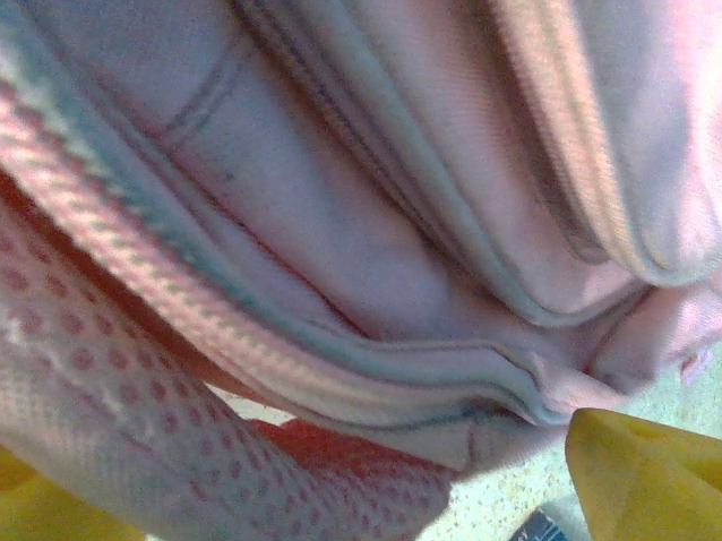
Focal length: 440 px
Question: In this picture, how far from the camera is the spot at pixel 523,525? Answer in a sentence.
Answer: Its depth is about 8.6in.

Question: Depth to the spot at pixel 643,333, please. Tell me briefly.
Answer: Close to 5.2in.

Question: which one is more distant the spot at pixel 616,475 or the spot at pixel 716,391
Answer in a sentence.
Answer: That would be the spot at pixel 716,391.

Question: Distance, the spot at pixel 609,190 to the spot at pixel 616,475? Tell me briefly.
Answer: roughly 2.1in

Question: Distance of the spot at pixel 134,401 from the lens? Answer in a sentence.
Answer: It's about 2.2in away.

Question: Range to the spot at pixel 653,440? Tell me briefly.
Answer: 2.9in or so.

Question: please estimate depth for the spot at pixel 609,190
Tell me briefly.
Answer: Approximately 3.4in.

